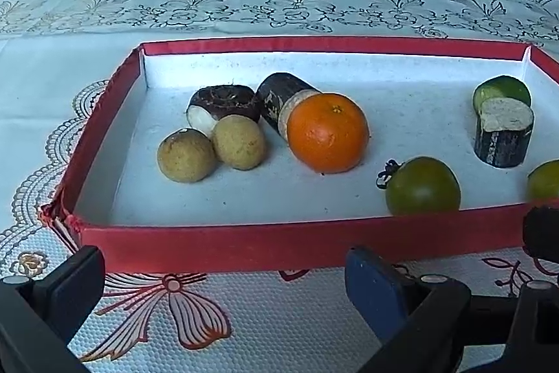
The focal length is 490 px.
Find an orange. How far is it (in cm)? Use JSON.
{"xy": [326, 128], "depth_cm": 24.1}
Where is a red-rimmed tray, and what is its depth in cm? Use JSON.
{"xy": [416, 96], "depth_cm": 32.7}
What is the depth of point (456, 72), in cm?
34.4
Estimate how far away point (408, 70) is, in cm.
34.4
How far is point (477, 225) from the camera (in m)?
0.181
